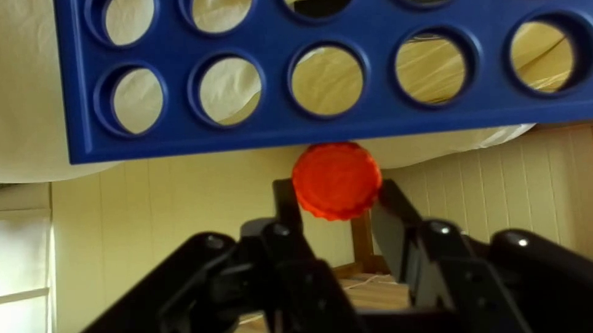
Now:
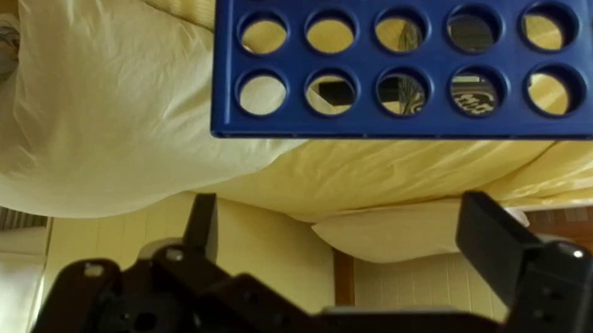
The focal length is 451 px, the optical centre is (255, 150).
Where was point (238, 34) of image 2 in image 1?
[89, 16]
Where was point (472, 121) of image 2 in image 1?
[425, 115]
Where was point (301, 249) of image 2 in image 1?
hidden
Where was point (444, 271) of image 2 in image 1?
[455, 170]
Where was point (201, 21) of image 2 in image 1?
out of view
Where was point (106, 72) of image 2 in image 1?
[21, 37]
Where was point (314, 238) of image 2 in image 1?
hidden
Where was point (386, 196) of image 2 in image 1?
hidden
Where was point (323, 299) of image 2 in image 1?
hidden
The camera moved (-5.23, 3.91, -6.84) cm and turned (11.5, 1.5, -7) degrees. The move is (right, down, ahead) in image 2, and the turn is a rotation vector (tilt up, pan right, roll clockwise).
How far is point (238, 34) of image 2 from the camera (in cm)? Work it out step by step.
In image 1: (89, 16)
Lens distortion: small
Corrected for the turn = (89, 16) rotated by (-11.5, -1.5, 7) degrees = (94, 90)
Disparity in x = 94 - 238 = -144 px
Pixels from centre = 94 - 255 = -161 px
Depth = (focal length * move right - pixels from centre * move ahead) / disparity = (451 * (-5.23) - (-161) * (-6.84)) / (-144) = (-2358.73 - 1101.24) / (-144) = -3459.97 / (-144) = 24.0 cm
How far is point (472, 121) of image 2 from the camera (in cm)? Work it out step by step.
In image 1: (425, 115)
Lens distortion: small
Corrected for the turn = (425, 115) rotated by (-11.5, -1.5, 7) degrees = (411, 226)
Disparity in y = 226 - 121 = 105 px
Pixels from centre = 226 - 150 = 76 px
Depth = (focal length * move down - pixels from centre * move ahead) / disparity = (451 * 3.91 - 76 * (-6.84)) / 105 = (1763.41 - (-519.84)) / 105 = 2283.25 / 105 = 21.7 cm
